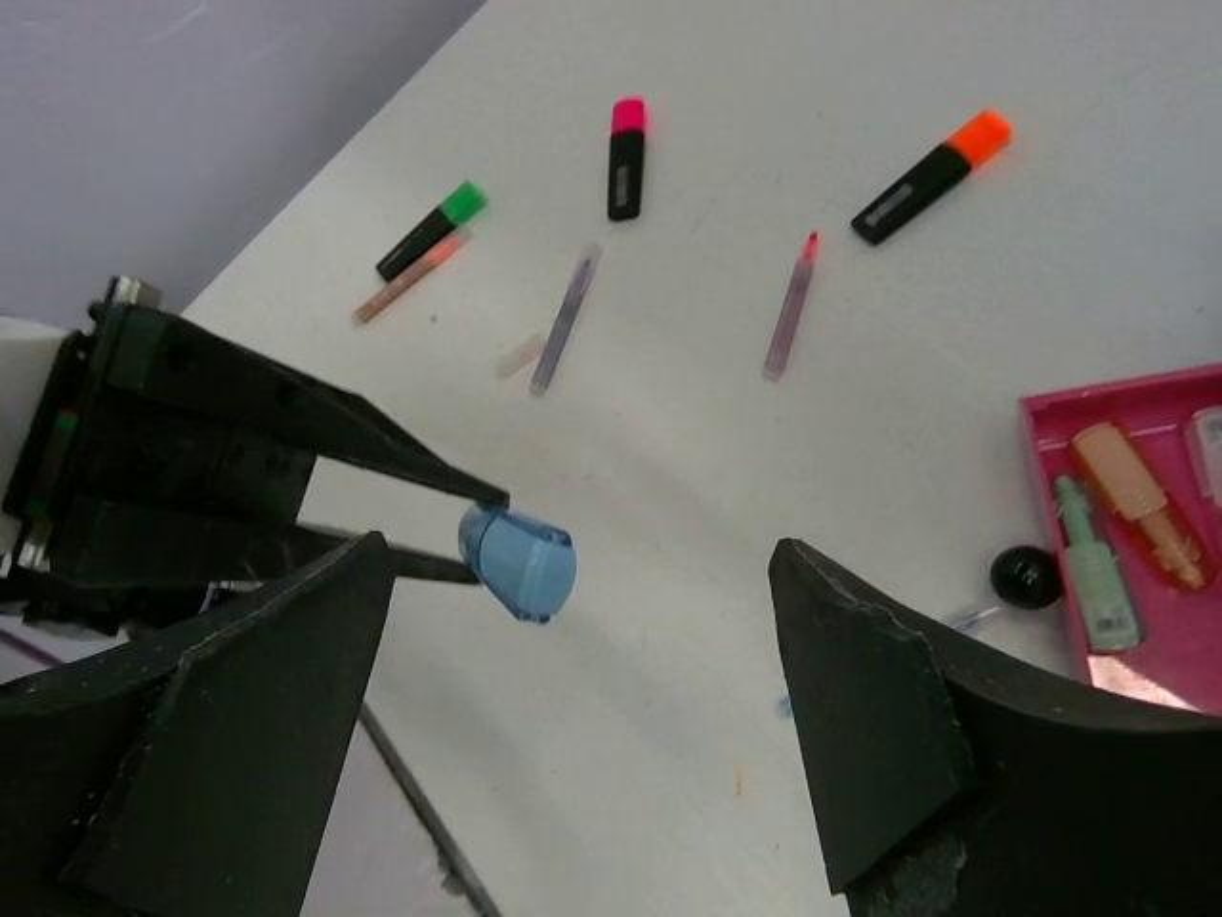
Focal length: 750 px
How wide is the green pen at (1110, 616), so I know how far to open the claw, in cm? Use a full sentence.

To grasp the green pen at (1110, 616), the gripper must open about 2.1 cm.

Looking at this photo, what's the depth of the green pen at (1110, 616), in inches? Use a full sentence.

From the viewpoint of this photo, the green pen at (1110, 616) is 13.0 in away.

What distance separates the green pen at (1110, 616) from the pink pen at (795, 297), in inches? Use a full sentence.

The real-world distance between the green pen at (1110, 616) and the pink pen at (795, 297) is approximately 9.7 in.

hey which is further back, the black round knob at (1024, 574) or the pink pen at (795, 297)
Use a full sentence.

Between the pink pen at (795, 297) and the black round knob at (1024, 574), the one that lies farther from the camera is the pink pen.

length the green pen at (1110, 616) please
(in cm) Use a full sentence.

Tip to tip, the green pen at (1110, 616) measures about 8.4 cm.

